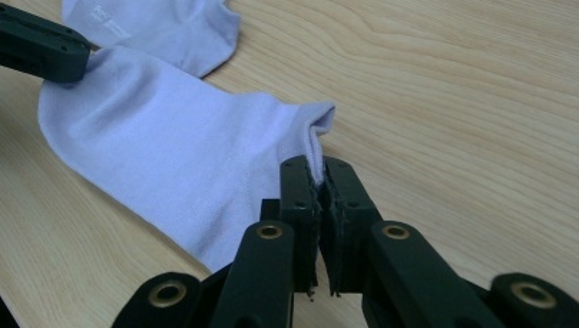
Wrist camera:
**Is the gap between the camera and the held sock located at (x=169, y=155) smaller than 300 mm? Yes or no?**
yes

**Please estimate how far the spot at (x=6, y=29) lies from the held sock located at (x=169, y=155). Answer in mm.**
93 mm

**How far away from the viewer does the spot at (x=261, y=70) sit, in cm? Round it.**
20 cm

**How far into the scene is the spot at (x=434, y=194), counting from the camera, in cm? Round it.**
15 cm

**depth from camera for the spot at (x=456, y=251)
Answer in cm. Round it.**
13 cm

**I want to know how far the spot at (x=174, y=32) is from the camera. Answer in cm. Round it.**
22 cm

